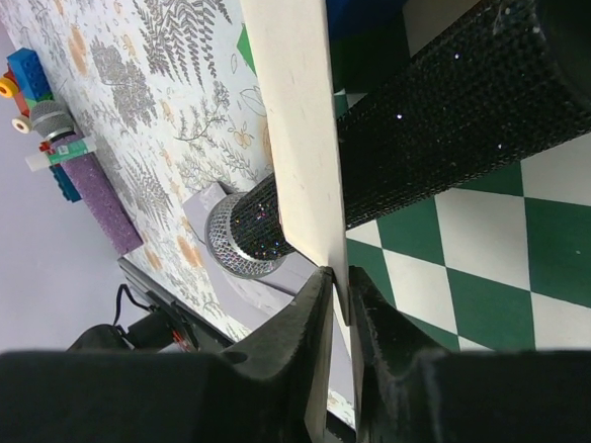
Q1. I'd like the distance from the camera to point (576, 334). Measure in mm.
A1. About 140 millimetres.

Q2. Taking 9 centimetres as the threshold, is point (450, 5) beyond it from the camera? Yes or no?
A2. Yes.

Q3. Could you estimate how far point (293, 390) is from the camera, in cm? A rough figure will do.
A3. About 7 centimetres.

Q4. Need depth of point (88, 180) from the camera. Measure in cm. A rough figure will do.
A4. About 65 centimetres.

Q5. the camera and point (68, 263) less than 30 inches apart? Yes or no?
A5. No.

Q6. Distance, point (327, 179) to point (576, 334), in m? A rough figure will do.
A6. About 0.10 metres.

